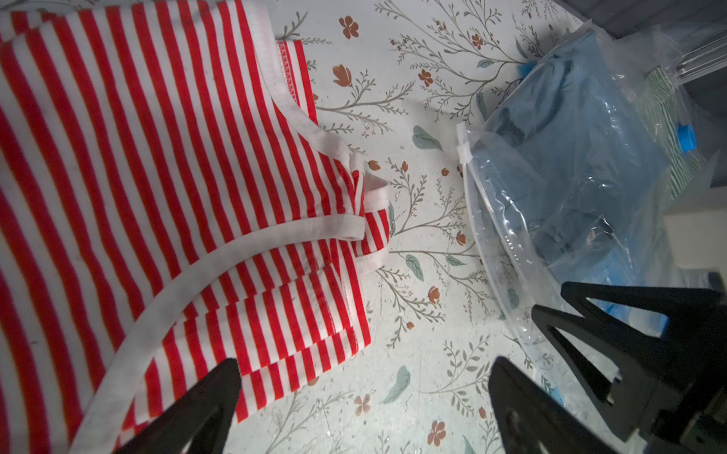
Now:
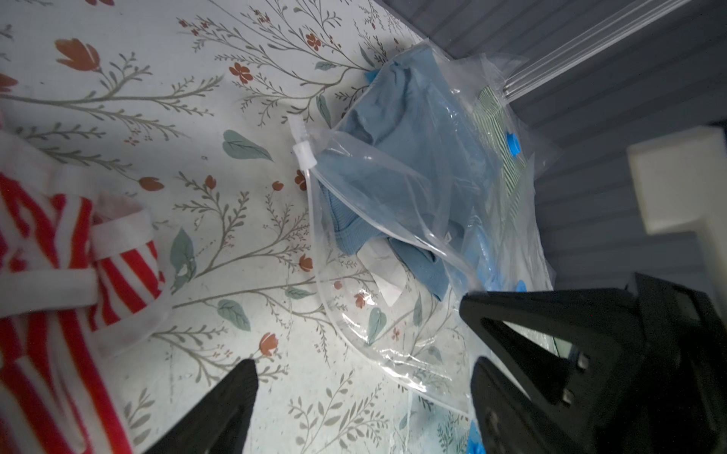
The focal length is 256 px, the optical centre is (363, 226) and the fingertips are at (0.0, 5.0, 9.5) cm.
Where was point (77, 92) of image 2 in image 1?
[341, 102]
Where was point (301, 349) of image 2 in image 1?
[454, 306]
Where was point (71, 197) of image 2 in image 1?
[360, 173]
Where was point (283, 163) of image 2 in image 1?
[449, 153]
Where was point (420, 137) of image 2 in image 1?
[572, 132]
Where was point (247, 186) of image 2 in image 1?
[426, 171]
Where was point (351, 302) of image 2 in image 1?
[493, 278]
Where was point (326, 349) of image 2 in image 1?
[471, 311]
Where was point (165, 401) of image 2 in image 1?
[377, 313]
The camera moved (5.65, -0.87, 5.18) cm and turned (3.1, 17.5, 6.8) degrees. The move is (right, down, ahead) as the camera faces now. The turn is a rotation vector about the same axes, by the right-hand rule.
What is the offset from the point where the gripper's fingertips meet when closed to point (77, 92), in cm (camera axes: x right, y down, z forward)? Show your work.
In image 1: (341, 102)
Lens distortion: small
Without the rotation = (341, 102) rotated by (-3.1, -17.5, -6.8) degrees = (244, 117)
Shift in x = 244 - 77 = 167 px
Pixels from centre = 244 - 363 = -119 px
Depth = (focal length · move right - pixels from centre · move ahead) / shift = (256 · 5.65 - (-119) · 5.18) / 167 = (1446.4 - (-616.42)) / 167 = 2062.82 / 167 = 12.4 cm
Right of the camera ≈ -13.9 cm
Down from the camera ≈ -6.1 cm
From the fingertips = (right, down, depth) - fingertips = (-13.9, -6.1, 12.4) - (0.0, 5.0, 9.5) = (-13.9, -11.1, 2.9) cm
Would the fingertips close on that exact spot? no
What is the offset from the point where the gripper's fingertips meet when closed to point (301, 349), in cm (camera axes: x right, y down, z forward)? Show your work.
In image 1: (454, 306)
Lens distortion: small
Without the rotation = (454, 306) rotated by (-3.1, -17.5, -6.8) degrees = (382, 310)
Shift in x = 382 - 301 = 81 px
Pixels from centre = 382 - 363 = 19 px
Depth = (focal length · move right - pixels from centre · move ahead) / shift = (256 · 5.65 - 19 · 5.18) / 81 = (1446.4 - 98.42) / 81 = 1347.98 / 81 = 16.6 cm
Right of the camera ≈ -4.0 cm
Down from the camera ≈ 7.5 cm
From the fingertips = (right, down, depth) - fingertips = (-4.0, 7.5, 16.6) - (0.0, 5.0, 9.5) = (-4.0, 2.5, 7.1) cm
Would the fingertips close on that exact spot? no
